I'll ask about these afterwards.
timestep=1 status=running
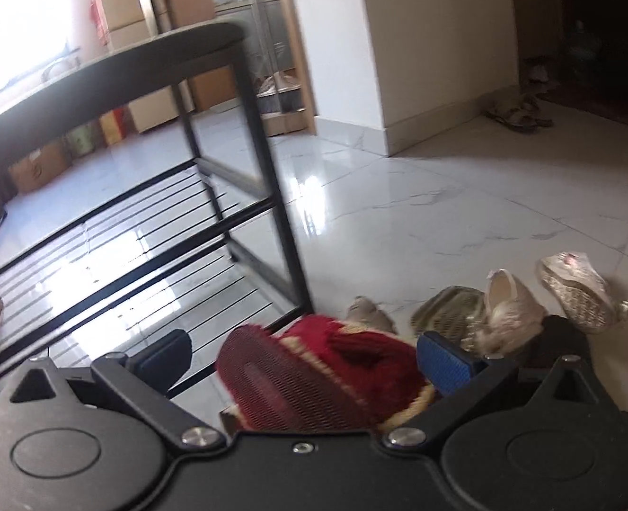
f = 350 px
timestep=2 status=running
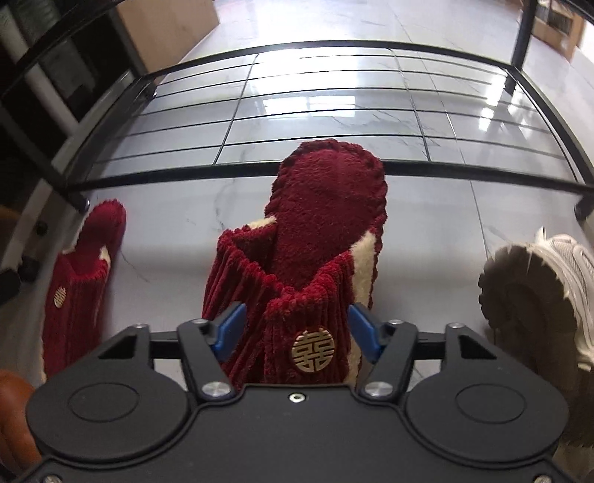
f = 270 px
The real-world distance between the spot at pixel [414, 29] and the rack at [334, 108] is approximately 46.2 cm.
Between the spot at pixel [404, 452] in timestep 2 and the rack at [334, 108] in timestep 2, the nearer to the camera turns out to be the spot at pixel [404, 452] in timestep 2.
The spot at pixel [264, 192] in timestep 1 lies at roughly 43.7 cm from the camera.
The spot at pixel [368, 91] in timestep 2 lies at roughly 37.3 cm from the camera.
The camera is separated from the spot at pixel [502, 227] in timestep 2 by 24.3 cm.
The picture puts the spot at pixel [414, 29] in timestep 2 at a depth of 51.2 cm.
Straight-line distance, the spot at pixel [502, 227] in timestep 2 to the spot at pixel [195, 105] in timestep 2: 49.6 cm.
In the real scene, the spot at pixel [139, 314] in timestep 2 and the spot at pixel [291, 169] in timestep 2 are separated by 21.6 cm, point to point.
